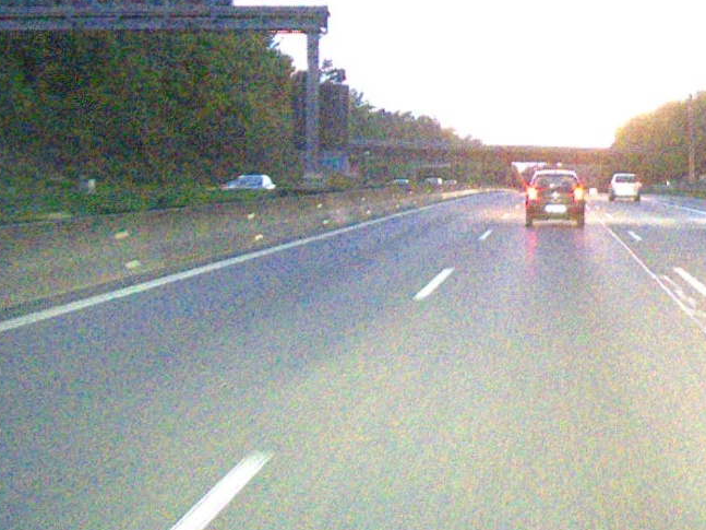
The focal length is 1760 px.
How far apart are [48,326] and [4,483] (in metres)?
8.31

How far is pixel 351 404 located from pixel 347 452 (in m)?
1.95

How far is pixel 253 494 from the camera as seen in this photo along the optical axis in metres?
8.41

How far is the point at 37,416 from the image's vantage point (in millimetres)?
11085

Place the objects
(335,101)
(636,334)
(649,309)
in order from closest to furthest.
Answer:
1. (636,334)
2. (649,309)
3. (335,101)

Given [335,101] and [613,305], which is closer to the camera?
[613,305]

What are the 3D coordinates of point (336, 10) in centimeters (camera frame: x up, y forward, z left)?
(761, 5556, 50)

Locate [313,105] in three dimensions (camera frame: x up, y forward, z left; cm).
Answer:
(478, 5582, 122)

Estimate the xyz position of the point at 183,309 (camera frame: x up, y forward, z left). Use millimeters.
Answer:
(-437, 18966, 1747)

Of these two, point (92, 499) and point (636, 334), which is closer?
point (92, 499)

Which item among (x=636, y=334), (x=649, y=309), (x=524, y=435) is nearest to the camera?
(x=524, y=435)

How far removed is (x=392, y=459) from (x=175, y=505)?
1.46 metres

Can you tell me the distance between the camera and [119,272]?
24252 mm

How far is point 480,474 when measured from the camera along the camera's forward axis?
28.8 ft

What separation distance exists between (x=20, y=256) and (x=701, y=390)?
10633 millimetres

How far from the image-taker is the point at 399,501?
815 centimetres

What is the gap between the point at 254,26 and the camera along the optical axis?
2209 inches

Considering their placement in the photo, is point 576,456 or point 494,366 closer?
point 576,456

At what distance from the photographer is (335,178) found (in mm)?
54962

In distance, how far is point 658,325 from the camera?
16.7 metres

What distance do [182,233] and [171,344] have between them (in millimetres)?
13958

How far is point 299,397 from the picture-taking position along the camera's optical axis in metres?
11.9

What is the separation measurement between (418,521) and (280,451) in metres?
2.15
